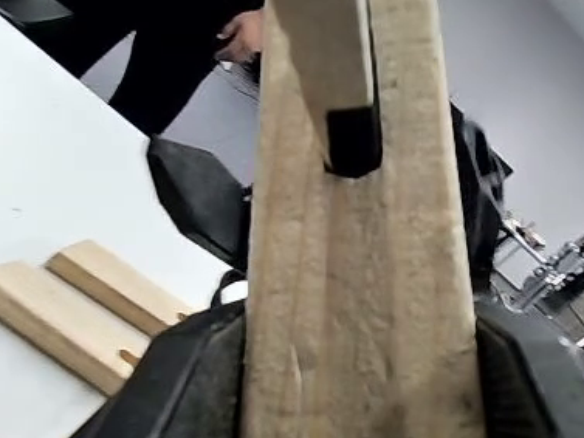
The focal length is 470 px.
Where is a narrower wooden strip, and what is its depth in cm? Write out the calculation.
Location: (22, 294)
Endpoints: (36, 345), (72, 289)
Size in the image = sqrt((72 - 36)**2 + (345 - 289)**2) = 67 px
Actual size ~ 4.5 cm
Depth = focal length * actual size / size in the image = 470 * 4.5 / 67 = 31.6 cm
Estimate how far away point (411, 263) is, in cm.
8.2
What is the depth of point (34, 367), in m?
0.297
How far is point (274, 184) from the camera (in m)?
0.091
